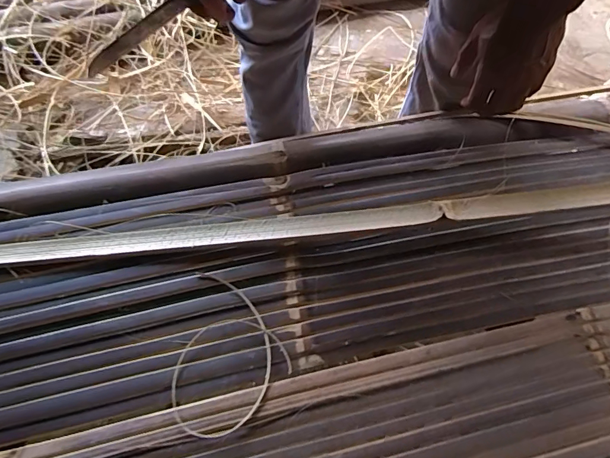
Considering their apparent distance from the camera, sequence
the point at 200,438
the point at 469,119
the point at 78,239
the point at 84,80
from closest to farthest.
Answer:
the point at 200,438, the point at 78,239, the point at 469,119, the point at 84,80

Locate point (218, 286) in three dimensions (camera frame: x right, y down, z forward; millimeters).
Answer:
(-89, 59, 429)

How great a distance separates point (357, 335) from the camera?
1.386ft

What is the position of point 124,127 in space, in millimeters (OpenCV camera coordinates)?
(-395, -223, 909)

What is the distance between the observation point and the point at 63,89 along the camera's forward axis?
3.128 feet

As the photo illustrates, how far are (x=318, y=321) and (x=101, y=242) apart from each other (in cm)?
24.4

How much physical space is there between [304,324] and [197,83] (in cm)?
76.6

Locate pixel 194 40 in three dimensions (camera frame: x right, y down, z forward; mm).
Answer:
(-282, -482, 1061)

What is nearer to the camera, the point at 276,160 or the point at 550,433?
the point at 550,433

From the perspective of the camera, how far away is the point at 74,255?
436 millimetres

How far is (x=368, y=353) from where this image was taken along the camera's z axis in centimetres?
41.4

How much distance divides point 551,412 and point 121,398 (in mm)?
402

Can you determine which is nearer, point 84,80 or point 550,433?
point 550,433

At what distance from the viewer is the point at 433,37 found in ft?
1.761

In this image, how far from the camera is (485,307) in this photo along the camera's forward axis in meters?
0.444

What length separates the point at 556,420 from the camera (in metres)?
0.391

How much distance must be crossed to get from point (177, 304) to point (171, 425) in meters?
0.112

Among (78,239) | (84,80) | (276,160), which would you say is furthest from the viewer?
(84,80)

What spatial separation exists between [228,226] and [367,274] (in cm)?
16.0

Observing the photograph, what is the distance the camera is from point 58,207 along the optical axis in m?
0.474

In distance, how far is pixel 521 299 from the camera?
447mm

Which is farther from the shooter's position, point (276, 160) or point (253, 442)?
point (276, 160)

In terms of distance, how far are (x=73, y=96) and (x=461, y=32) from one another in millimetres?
877
